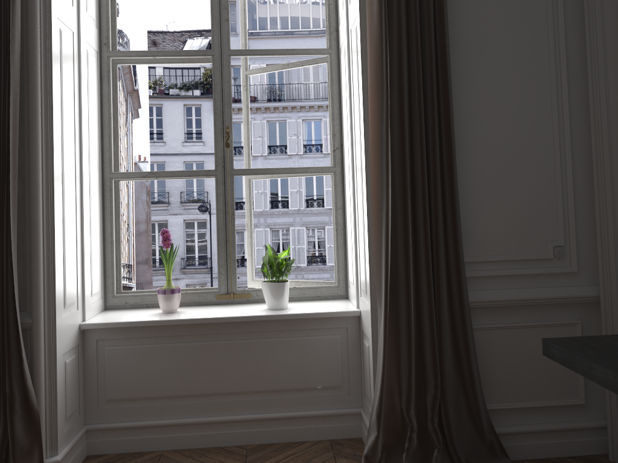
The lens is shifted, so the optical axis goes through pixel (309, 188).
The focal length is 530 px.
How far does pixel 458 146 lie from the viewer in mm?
2655

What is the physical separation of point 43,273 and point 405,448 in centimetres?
182

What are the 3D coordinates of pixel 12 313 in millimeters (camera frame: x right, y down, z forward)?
(-1319, 556, 2372)

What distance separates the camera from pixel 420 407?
2432mm

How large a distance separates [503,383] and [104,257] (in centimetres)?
230

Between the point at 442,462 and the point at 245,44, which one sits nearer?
the point at 442,462

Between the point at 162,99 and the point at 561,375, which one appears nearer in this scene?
the point at 561,375

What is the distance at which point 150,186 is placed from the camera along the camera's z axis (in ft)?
19.4

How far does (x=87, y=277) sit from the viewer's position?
2.88m

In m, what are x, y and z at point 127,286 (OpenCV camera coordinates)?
(-1.98, 1.07, 5.82)

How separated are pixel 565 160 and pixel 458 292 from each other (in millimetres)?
892

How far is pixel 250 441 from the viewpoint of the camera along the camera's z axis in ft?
9.33

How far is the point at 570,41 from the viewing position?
272 centimetres

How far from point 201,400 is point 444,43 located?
7.28ft

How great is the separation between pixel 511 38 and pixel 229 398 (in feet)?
7.85

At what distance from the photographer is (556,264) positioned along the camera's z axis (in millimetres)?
2666

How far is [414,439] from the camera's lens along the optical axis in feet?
7.80

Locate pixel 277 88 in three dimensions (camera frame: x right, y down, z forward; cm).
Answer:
(-37, -116, 617)

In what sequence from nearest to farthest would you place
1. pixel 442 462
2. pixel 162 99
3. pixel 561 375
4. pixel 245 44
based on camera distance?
1. pixel 442 462
2. pixel 561 375
3. pixel 245 44
4. pixel 162 99

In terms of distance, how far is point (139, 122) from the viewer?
5.93 m

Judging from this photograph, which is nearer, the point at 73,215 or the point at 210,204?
the point at 73,215

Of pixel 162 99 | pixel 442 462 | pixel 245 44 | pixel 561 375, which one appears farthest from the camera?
pixel 162 99

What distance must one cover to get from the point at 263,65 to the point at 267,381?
413cm
